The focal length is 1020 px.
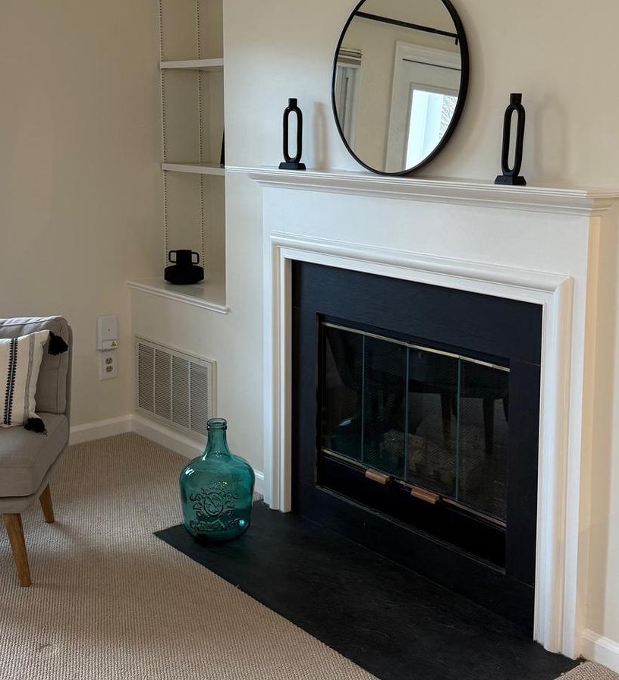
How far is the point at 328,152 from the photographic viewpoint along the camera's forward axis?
332cm

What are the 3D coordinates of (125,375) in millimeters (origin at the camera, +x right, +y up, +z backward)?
(-815, -155, -4571)

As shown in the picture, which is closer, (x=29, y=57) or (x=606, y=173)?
(x=606, y=173)

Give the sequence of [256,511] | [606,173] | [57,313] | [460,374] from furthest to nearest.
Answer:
[57,313], [256,511], [460,374], [606,173]

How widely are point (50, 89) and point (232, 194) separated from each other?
3.18 ft

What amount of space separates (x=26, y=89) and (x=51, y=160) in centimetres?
30

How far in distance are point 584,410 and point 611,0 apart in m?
1.01

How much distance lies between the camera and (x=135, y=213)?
4.47m

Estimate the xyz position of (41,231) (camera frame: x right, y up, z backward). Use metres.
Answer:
(-1.10, 0.45, -4.22)

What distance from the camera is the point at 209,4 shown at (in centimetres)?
446

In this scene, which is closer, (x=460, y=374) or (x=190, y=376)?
(x=460, y=374)

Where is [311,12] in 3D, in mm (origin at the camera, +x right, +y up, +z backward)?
(6, 1070, -3303)

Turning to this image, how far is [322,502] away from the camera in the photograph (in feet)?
11.6

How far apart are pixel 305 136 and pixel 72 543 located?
1561 millimetres

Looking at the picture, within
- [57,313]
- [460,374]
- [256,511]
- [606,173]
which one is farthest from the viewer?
[57,313]

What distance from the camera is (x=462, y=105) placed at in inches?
110

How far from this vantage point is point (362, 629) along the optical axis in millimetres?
2884

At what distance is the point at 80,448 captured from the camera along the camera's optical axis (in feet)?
14.4

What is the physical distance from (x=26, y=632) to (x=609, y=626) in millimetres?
1586

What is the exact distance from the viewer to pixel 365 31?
307cm

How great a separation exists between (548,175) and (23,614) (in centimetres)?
192

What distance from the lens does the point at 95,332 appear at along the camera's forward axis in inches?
175
